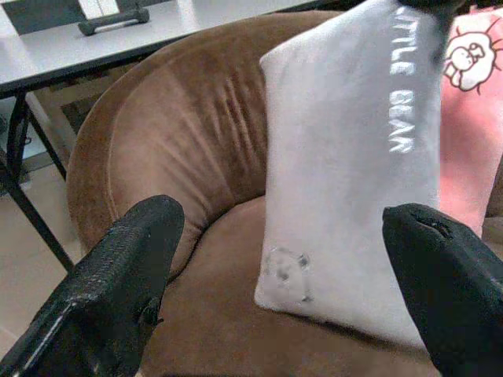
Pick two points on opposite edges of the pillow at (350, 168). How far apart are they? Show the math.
Physical size ≈ 21.5 cm
Edge pixels: (268, 161), (438, 176)
Apparent size = √((438 − 268)² + (176 − 161)²) = 171 px
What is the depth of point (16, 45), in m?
0.89
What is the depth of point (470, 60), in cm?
45.7
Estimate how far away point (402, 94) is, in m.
0.34
